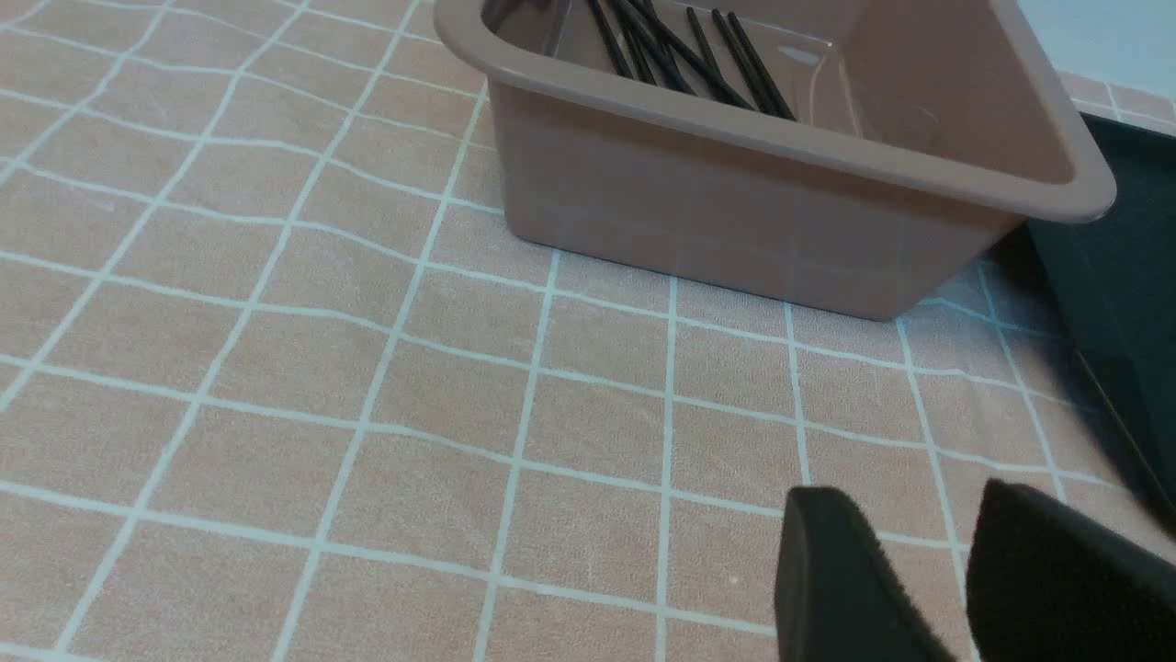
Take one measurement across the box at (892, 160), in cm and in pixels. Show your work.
True size ≈ 21.6 cm
Endpoints: (500, 160), (1104, 160)
Size in the image = 1104 - 500 = 604 px
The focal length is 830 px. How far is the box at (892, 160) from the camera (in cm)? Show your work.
Distance from the camera = focal length · true size / size in the image = 830 · 21.6 / 604 = 29.7 cm
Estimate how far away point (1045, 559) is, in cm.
10.1
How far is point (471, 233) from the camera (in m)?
0.338
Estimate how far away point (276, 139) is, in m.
0.343
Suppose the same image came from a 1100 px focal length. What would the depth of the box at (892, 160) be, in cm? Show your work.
Distance from the camera = focal length · true size / size in the image = 1100 · 21.6 / 604 = 39.3 cm
